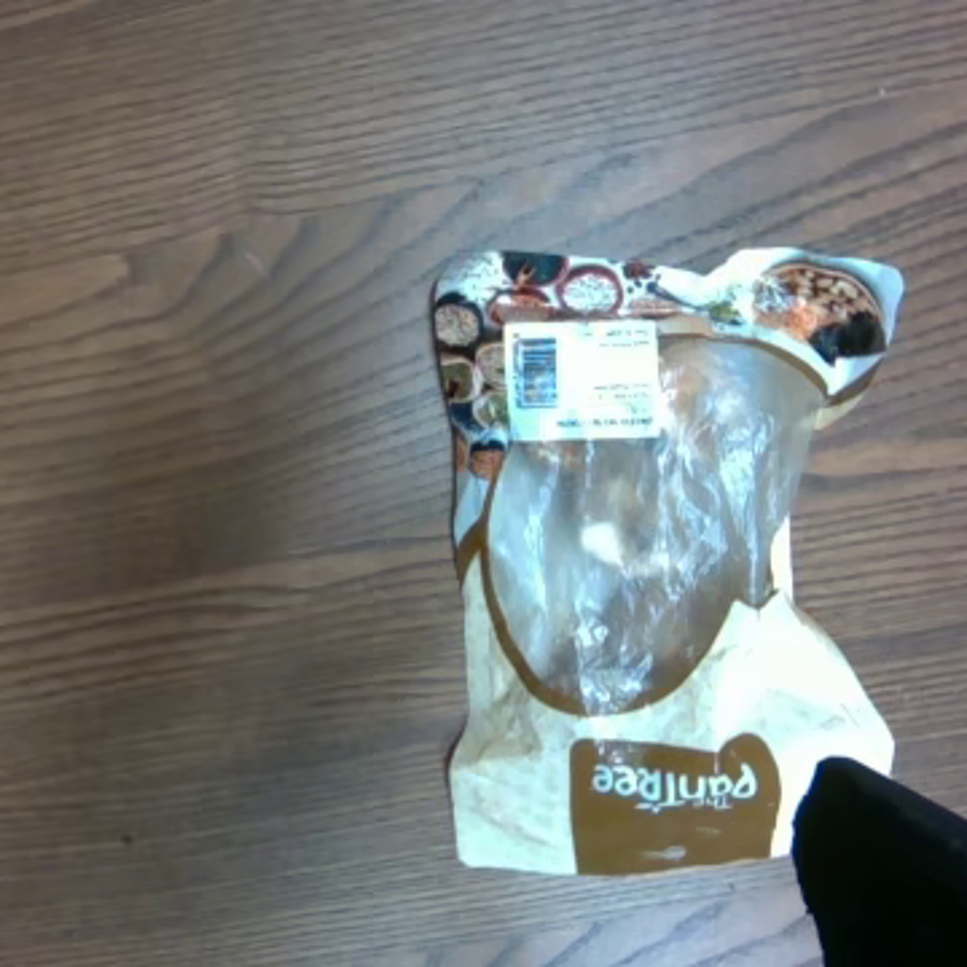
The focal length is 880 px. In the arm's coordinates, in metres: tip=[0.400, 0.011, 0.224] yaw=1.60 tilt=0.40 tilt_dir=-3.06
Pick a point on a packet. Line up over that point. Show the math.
Packet: at (646, 380)
Where the gripper would land: (383, 543)
Offset right in the image ≈ 0.084 m
Offset up in the image ≈ 0.059 m
Image right, in the arm's axes = (cos(yaw), sin(yaw)) = (cos(1.60), sin(1.60)) = (-0.029, 1.000)
Image up, in the arm's axes = (-sin(yaw), cos(yaw)) = (-1.000, -0.029)
Move = offset right · image right + offset up · image up = 0.084 · (-0.029, 1.000) + 0.059 · (-1.000, -0.029) = (-0.061, 0.082) m
Goal = tip + move = (0.400, 0.011) + (-0.061, 0.082) = (0.339, 0.093) m
Distance to move = √((-0.061)² + 0.082²) = 0.102 m
Lined up already (within 0.02 m)? 0.102 ≥ 0.02, so no
